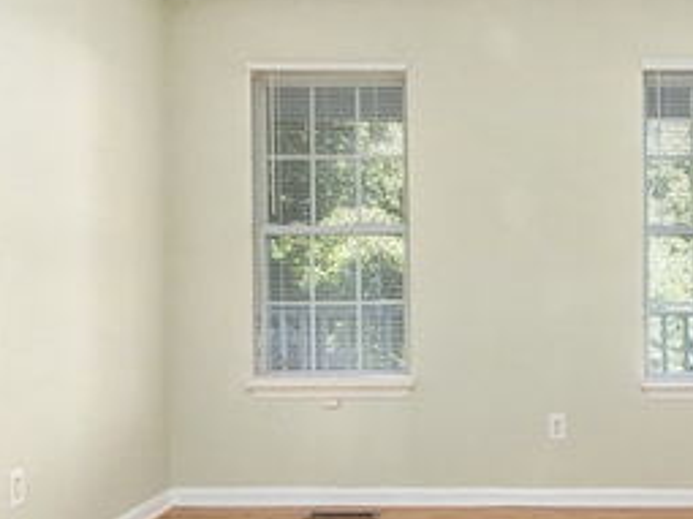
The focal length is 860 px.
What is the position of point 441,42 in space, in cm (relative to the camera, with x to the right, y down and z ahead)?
(48, -104, 430)

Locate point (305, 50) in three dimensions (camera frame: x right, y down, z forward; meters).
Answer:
(-0.16, -1.00, 4.43)

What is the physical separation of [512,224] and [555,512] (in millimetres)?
1406

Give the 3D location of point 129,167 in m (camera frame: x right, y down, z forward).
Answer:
(-0.93, -0.39, 4.16)

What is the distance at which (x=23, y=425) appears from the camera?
3.29m

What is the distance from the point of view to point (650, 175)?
161 inches

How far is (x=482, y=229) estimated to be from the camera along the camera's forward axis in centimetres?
419

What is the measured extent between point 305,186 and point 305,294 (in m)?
0.54

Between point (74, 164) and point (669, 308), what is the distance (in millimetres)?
2702

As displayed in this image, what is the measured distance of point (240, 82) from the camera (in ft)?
14.7

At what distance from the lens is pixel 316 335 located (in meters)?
4.40

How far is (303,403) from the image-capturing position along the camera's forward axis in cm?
432

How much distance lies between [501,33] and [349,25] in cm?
74

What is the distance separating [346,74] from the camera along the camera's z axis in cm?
444

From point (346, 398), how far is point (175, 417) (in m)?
0.86

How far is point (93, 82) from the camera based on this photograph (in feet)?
12.7

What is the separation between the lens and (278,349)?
4435 mm

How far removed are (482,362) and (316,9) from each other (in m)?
1.90
